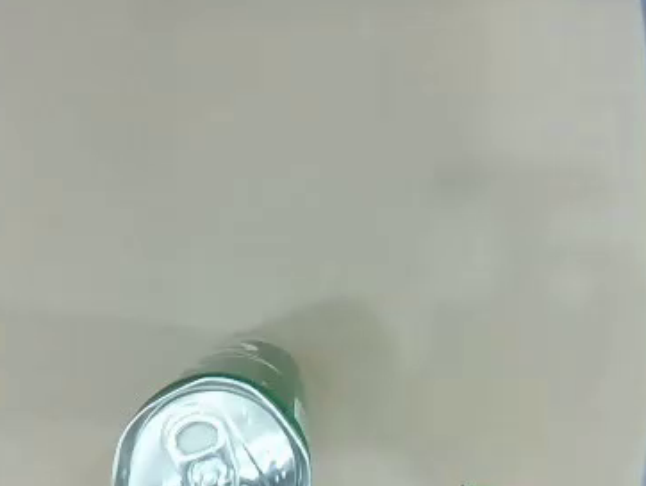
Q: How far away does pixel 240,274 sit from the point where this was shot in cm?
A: 29.0 cm
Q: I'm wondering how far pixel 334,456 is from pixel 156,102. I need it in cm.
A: 18.4 cm
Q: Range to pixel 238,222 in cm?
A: 29.1 cm
